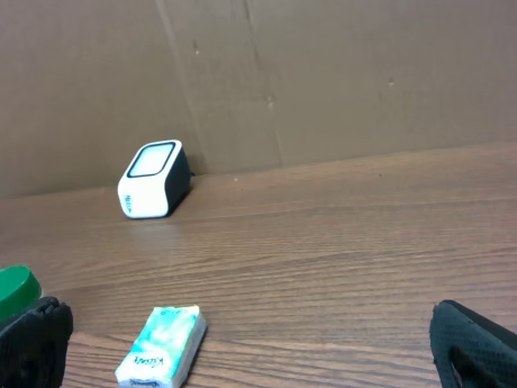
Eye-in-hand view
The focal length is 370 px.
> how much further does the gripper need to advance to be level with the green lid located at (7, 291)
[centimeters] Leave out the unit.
18.7
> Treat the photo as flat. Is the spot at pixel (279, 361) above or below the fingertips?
below
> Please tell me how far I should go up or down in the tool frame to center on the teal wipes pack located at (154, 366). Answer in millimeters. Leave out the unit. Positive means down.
179
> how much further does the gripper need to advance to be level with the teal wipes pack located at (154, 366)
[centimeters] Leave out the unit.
12.9
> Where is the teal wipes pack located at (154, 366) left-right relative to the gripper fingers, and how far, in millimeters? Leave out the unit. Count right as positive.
-82
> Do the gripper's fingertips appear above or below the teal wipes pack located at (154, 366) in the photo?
above
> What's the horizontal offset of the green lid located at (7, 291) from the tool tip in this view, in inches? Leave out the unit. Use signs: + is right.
-9.1
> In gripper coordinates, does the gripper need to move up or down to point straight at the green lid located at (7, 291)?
down
